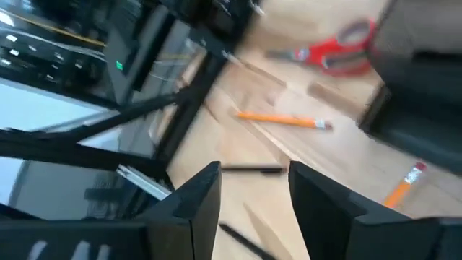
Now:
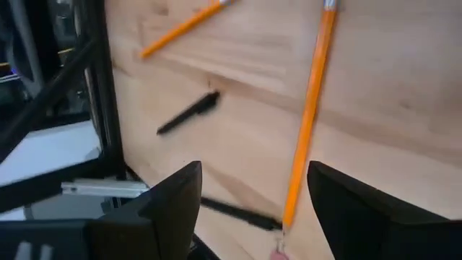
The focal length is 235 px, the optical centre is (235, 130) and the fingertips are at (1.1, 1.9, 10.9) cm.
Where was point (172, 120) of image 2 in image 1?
[238, 167]
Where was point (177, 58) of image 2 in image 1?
[264, 132]
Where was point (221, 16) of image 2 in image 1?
[312, 131]
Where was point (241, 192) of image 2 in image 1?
[267, 237]
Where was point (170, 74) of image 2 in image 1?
[253, 138]
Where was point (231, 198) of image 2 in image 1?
[257, 239]
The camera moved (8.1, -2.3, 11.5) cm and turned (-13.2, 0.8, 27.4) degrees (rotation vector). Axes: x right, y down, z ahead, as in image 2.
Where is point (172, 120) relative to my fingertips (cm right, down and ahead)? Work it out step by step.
In image 1: (238, 167)
Lens distortion: small
With the camera's turn undone = (238, 167) rotated by (13.2, -0.8, -27.4) degrees = (239, 110)
Shift in x = 239 - 172 = 67 px
Pixels from centre = 239 - 235 = 4 px
Depth = (focal length * move right - pixels from centre * move ahead) / shift = (235 * 8.1 - 4 * 11.5) / 67 = (1903.5 - 46) / 67 = 1857.5 / 67 = 27.7 cm
Right of the camera = (x - centre x) * depth / focal length = (172 - 235) * 27.7 / 235 = -7.4 cm
Down from the camera = (y - centre y) * depth / focal length = (120 - 130) * 27.7 / 235 = -1.2 cm
From the fingertips = (right, down, depth) - fingertips = (-7.4, -1.2, 27.7) - (1.1, 1.9, 10.9) = (-8.5, -3.1, 16.8) cm
If I closed now, would that point be between the fingertips? no
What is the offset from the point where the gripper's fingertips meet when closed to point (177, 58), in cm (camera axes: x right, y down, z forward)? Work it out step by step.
In image 1: (264, 132)
Lens distortion: small
With the camera's turn undone = (264, 132) rotated by (13.2, -0.8, -27.4) degrees = (246, 66)
Shift in x = 246 - 177 = 69 px
Pixels from centre = 246 - 235 = 11 px
Depth = (focal length * move right - pixels from centre * move ahead) / shift = (235 * 8.1 - 11 * 11.5) / 69 = (1903.5 - 126.5) / 69 = 1777 / 69 = 25.8 cm
Right of the camera = (x - centre x) * depth / focal length = (177 - 235) * 25.8 / 235 = -6.4 cm
Down from the camera = (y - centre y) * depth / focal length = (58 - 130) * 25.8 / 235 = -7.9 cm
From the fingertips = (right, down, depth) - fingertips = (-6.4, -7.9, 25.8) - (1.1, 1.9, 10.9) = (-7.5, -9.8, 14.9) cm
If I closed now, would that point be between the fingertips? no
